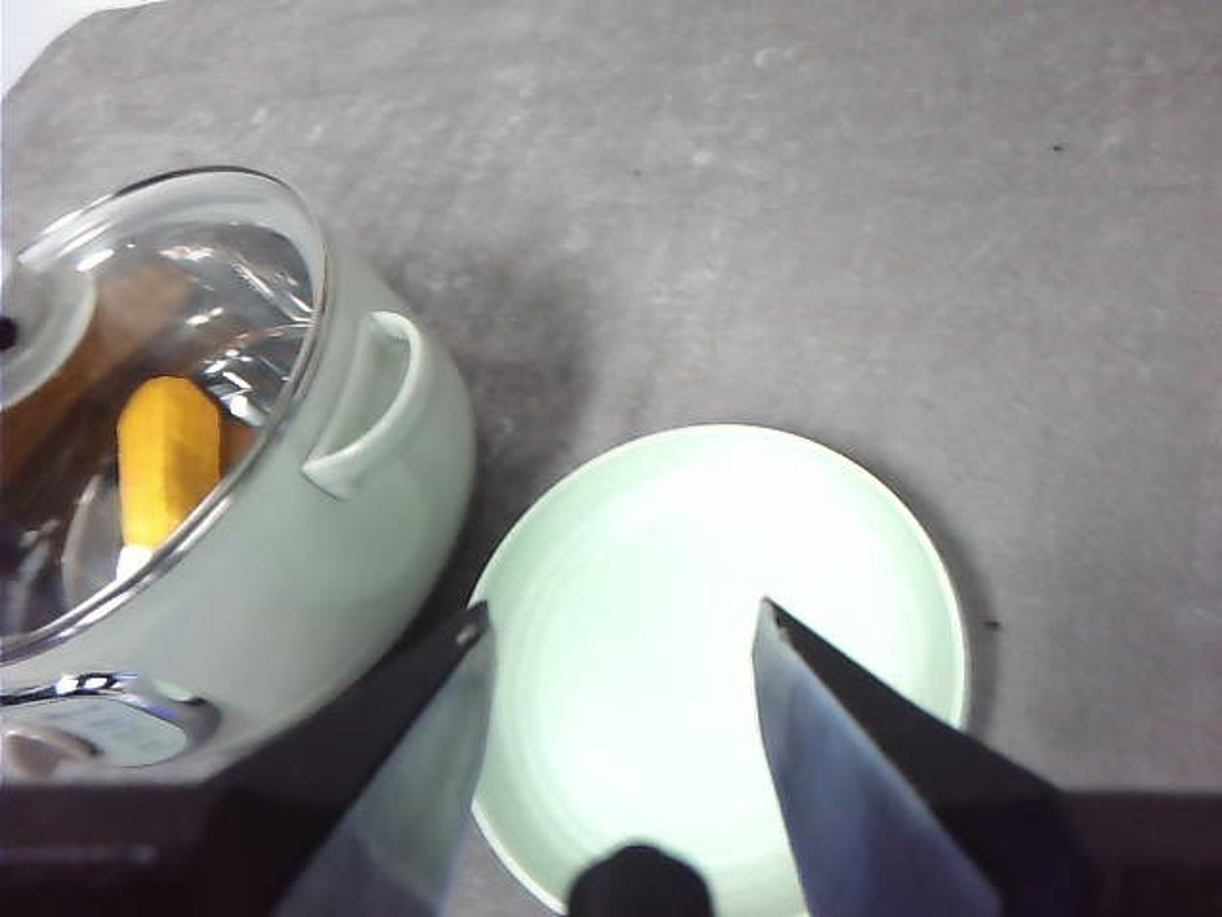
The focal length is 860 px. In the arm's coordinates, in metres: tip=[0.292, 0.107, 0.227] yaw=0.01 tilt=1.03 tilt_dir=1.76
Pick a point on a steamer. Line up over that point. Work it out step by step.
Steamer: pixel (365, 497)
Where the gripper would land: (800, 883)
Offset right in the picture ~ -0.142 m
Offset up in the picture ~ 0.127 m
Picture right, in the arm's axes = (cos(yaw), sin(yaw)) = (cos(0.01), sin(0.01)) = (1.000, 0.010)
Picture up, in the arm's axes = (-sin(yaw), cos(yaw)) = (-0.010, 1.000)
Move = offset right * picture right + offset up * picture up = -0.142 * (1.000, 0.010) + 0.127 * (-0.010, 1.000) = (-0.143, 0.126) m
New position = tip + move = (0.292, 0.107) + (-0.143, 0.126) = (0.149, 0.233) m
Length of the move = sqrt((-0.143)**2 + 0.126**2) = 0.191 m
Lined up already (within 0.02 m)? 0.191 >= 0.02, so no
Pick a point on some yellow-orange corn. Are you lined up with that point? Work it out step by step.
Yellow-orange corn: pixel (163, 457)
Where the gripper would land: (800, 883)
Offset right in the picture ~ -0.257 m
Offset up in the picture ~ 0.174 m
Picture right, in the arm's axes = (cos(yaw), sin(yaw)) = (cos(0.01), sin(0.01)) = (1.000, 0.010)
Picture up, in the arm's axes = (-sin(yaw), cos(yaw)) = (-0.010, 1.000)
Move = offset right * picture right + offset up * picture up = -0.257 * (1.000, 0.010) + 0.174 * (-0.010, 1.000) = (-0.259, 0.171) m
New position = tip + move = (0.292, 0.107) + (-0.259, 0.171) = (0.033, 0.278) m
Length of the move = sqrt((-0.259)**2 + 0.171**2) = 0.310 m
Lined up (within 0.02 m)? 0.310 >= 0.02, so no
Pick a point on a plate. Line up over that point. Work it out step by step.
Plate: pixel (860, 554)
Where the gripper would land: (800, 883)
Offset right in the picture ~ 0.039 m
Offset up in the picture ~ 0.113 m
Picture right, in the arm's axes = (cos(yaw), sin(yaw)) = (cos(0.01), sin(0.01)) = (1.000, 0.010)
Picture up, in the arm's axes = (-sin(yaw), cos(yaw)) = (-0.010, 1.000)
Move = offset right * picture right + offset up * picture up = 0.039 * (1.000, 0.010) + 0.113 * (-0.010, 1.000) = (0.038, 0.113) m
New position = tip + move = (0.292, 0.107) + (0.038, 0.113) = (0.330, 0.220) m
Length of the move = sqrt(0.038**2 + 0.113**2) = 0.119 m
Lined up already (within 0.02 m)? 0.119 >= 0.02, so no
